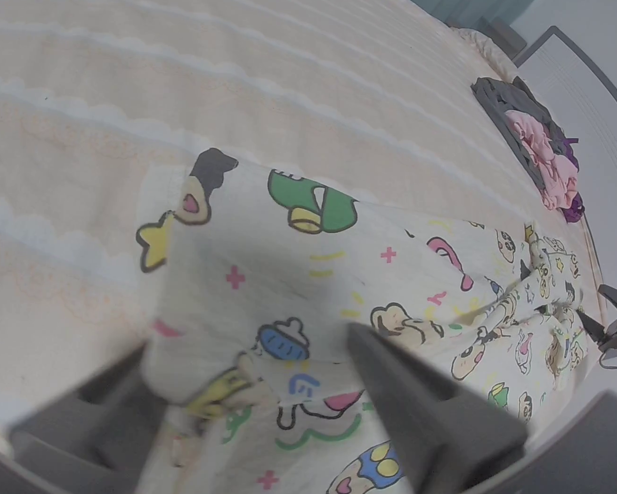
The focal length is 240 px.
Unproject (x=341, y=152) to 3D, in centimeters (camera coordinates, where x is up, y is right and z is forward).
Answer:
(6.7, 2.5, 16.7)

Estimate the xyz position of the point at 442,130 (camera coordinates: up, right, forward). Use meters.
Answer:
(0.131, 0.165, 0.258)

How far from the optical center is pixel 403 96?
24.6cm

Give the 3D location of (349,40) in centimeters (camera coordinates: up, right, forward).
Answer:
(26.0, 6.3, 24.7)

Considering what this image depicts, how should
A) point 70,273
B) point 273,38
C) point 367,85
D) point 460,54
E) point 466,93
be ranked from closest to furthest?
point 70,273
point 273,38
point 367,85
point 466,93
point 460,54

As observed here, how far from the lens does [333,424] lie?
103 mm

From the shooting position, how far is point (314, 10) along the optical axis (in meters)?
0.247

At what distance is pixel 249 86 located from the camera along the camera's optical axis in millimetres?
149

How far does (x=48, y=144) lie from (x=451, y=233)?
0.279 metres

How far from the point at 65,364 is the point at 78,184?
0.274 feet

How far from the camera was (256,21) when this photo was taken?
18.2cm

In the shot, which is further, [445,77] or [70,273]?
[445,77]

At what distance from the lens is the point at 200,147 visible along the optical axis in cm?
12.0

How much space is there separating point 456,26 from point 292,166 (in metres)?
1.825

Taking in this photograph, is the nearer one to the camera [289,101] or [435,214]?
[289,101]

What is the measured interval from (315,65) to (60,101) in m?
0.212

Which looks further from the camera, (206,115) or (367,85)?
(367,85)

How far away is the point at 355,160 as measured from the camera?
0.171 m

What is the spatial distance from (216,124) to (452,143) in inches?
10.63

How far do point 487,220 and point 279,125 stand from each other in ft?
0.787

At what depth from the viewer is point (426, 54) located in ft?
1.249

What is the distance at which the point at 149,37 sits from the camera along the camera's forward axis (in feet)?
0.400

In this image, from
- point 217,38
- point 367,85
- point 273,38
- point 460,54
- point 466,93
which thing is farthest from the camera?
point 460,54
